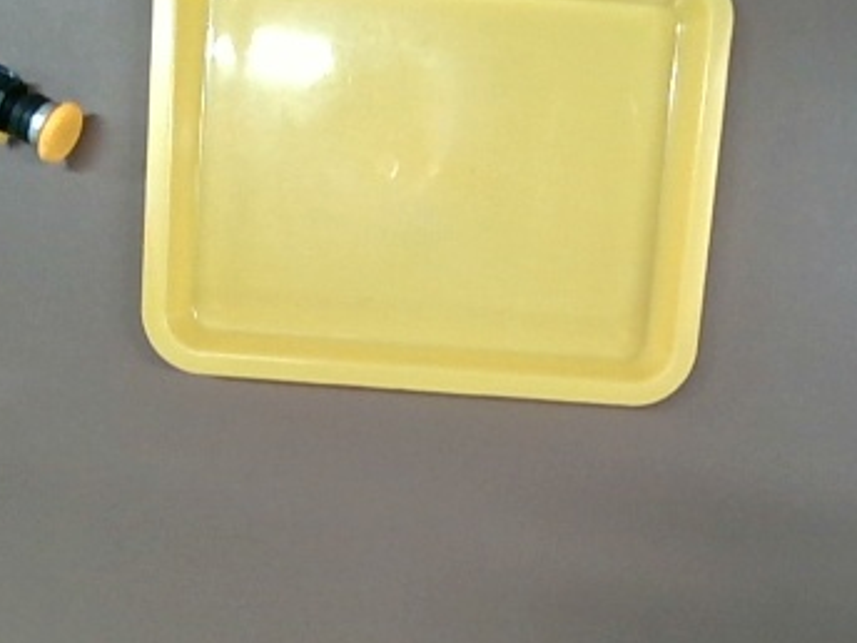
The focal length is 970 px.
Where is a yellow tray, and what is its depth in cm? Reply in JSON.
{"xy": [439, 158], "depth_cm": 59.0}
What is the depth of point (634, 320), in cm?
60.7
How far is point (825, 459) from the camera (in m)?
0.619
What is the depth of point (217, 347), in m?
0.592
